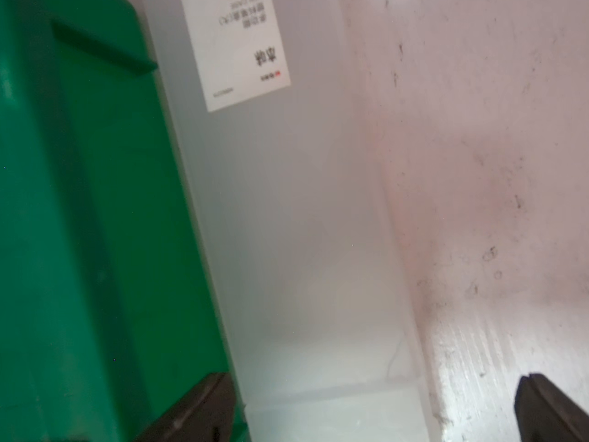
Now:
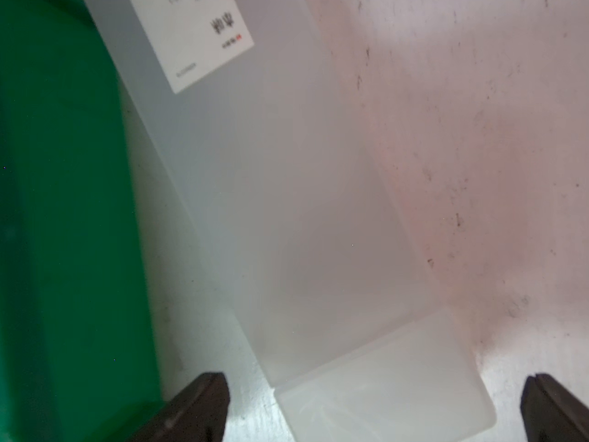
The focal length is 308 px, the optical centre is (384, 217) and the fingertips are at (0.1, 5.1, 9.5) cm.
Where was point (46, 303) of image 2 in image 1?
[139, 340]
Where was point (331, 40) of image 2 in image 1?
[362, 43]
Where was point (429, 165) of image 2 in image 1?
[479, 150]
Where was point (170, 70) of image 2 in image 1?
[209, 89]
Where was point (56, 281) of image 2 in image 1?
[145, 317]
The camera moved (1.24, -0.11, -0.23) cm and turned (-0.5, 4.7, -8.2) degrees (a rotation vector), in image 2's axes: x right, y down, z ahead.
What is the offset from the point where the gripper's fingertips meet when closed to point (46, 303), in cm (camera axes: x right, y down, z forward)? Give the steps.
Match in image 1: (139, 340)
Lens distortion: small
Corrected for the turn = (139, 340) rotated by (0.5, -4.7, 8.2) degrees = (79, 305)
Parallax in x = 79 - 46 = 33 px
Pixels from centre = 79 - 384 = -305 px
Depth = (focal length · move right - pixels from centre · move ahead) / parallax = (308 · 1.24 - (-305) · (-0.23)) / 33 = (381.92 - 70.15) / 33 = 311.77 / 33 = 9.4 cm
Right of the camera = (x - centre x) · depth / focal length = (46 - 384) · 9.4 / 308 = -10.3 cm
Down from the camera = (y - centre y) · depth / focal length = (303 - 217) · 9.4 / 308 = 2.6 cm
Offset = (right, down, depth) - fingertips = (-10.3, 2.6, 9.4) - (0.1, 5.1, 9.5) = (-10.4, -2.5, -0.1) cm
Would closing now pinch that exact spot? no
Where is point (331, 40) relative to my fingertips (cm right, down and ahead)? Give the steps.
Match in image 1: (362, 43)
Lens distortion: small
Corrected for the turn = (362, 43) rotated by (0.5, -4.7, 8.2) degrees = (362, 35)
Parallax in x = 362 - 331 = 31 px
Pixels from centre = 362 - 384 = -22 px
Depth = (focal length · move right - pixels from centre · move ahead) / parallax = (308 · 1.24 - (-22) · (-0.23)) / 31 = (381.92 - 5.06) / 31 = 376.86 / 31 = 12.2 cm
Right of the camera ≈ -2.1 cm
Down from the camera ≈ -6.5 cm
Offset = (right, down, depth) - fingertips = (-2.1, -6.5, 12.2) - (0.1, 5.1, 9.5) = (-2.2, -11.6, 2.7) cm
Would closing now pinch that exact spot? no
